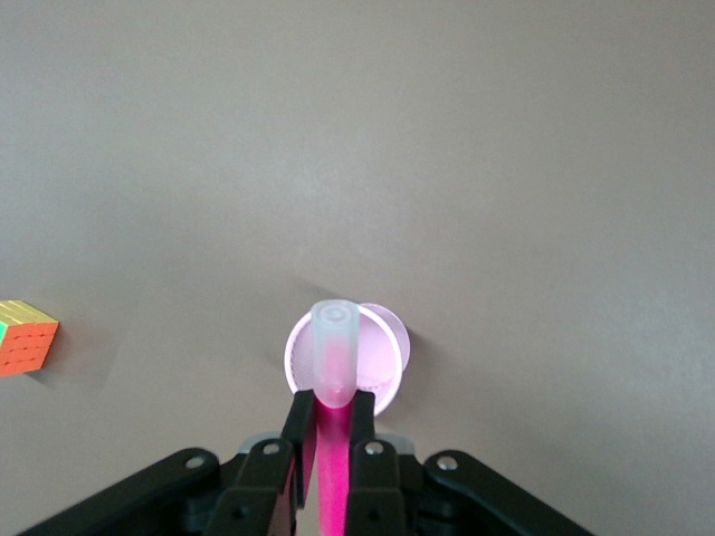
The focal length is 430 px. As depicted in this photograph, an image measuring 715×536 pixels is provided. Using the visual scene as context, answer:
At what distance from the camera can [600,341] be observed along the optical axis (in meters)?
0.371

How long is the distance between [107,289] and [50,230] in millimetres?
104

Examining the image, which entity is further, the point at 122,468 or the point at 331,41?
the point at 122,468

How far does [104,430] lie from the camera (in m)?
0.469

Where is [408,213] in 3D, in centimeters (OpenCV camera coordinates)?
(4.5, -5.6, 40.9)

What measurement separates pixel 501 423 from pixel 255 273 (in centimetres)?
27.4

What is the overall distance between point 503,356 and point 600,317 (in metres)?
0.089

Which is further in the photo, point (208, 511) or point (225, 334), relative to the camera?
point (225, 334)

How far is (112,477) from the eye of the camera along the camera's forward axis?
46.5cm

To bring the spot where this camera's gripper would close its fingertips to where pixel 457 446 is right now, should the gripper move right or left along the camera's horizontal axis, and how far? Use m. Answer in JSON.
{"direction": "right", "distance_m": 0.098}

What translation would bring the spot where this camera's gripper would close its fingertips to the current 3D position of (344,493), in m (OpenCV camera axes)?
(0.004, 0.020, -0.004)

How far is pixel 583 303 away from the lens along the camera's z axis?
37.5cm

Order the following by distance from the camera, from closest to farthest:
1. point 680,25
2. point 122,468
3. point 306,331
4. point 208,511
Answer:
point 208,511 → point 306,331 → point 680,25 → point 122,468

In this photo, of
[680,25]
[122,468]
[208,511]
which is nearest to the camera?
[208,511]

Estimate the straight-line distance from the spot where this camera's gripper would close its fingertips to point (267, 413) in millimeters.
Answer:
290

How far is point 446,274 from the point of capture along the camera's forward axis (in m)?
0.400

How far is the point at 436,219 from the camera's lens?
1.324 ft

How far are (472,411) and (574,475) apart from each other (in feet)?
0.328

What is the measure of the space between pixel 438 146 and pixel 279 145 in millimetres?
159

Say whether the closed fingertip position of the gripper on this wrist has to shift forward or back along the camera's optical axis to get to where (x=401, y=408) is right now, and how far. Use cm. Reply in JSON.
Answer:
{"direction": "forward", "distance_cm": 23.9}

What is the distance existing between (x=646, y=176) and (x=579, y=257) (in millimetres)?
88

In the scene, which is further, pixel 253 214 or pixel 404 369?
pixel 253 214

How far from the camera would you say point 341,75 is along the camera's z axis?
42.8 cm

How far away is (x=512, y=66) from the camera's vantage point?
0.394m

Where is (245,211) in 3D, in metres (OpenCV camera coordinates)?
(-0.119, -0.063, 0.444)

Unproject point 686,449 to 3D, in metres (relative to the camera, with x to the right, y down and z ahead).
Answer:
(0.269, 0.146, 0.355)

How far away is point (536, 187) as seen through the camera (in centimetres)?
38.6
